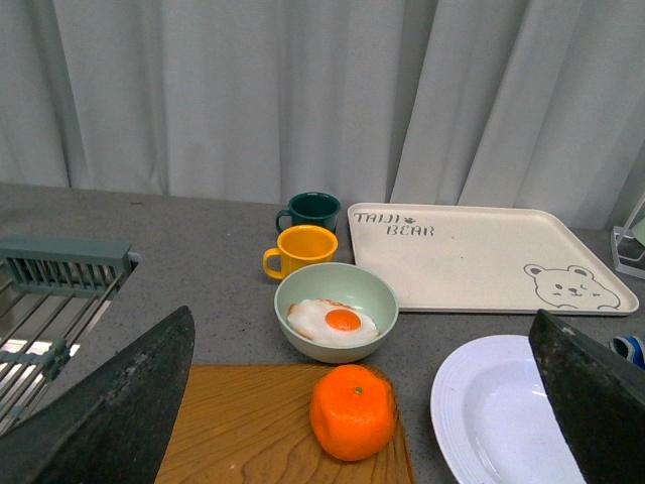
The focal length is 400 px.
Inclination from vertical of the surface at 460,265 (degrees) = 89
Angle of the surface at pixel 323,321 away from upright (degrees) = 85
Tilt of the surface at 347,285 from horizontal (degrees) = 62
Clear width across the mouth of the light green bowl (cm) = 13
